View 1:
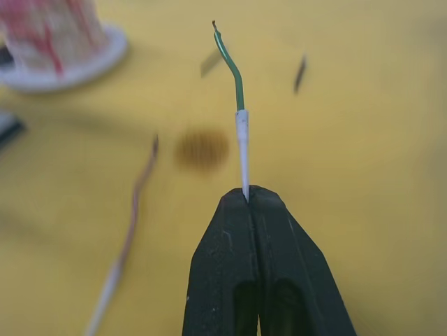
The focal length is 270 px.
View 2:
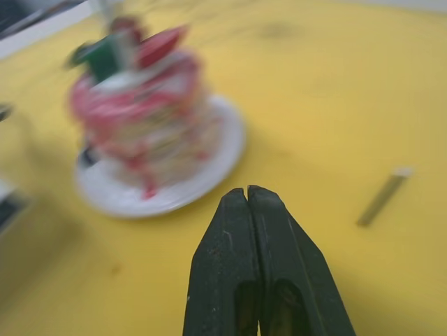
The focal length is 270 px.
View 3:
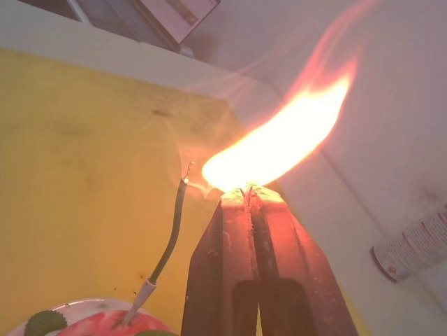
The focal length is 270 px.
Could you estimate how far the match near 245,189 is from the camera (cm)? Approximately 10.1 centimetres
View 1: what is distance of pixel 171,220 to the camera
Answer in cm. Approximately 14.7 centimetres
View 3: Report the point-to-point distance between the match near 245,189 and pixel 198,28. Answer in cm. Approximately 113.7 centimetres
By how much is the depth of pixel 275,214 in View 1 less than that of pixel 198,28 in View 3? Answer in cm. 100.4 centimetres
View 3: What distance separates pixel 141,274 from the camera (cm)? Approximately 21.6 centimetres
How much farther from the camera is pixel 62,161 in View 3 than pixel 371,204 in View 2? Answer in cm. 10.1 centimetres
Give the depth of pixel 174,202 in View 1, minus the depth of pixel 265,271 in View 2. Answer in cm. 9.2 centimetres
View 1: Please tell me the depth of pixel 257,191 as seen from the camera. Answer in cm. Approximately 9.0 centimetres
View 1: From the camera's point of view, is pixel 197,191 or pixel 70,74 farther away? Pixel 70,74
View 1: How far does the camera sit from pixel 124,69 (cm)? Approximately 23.4 centimetres
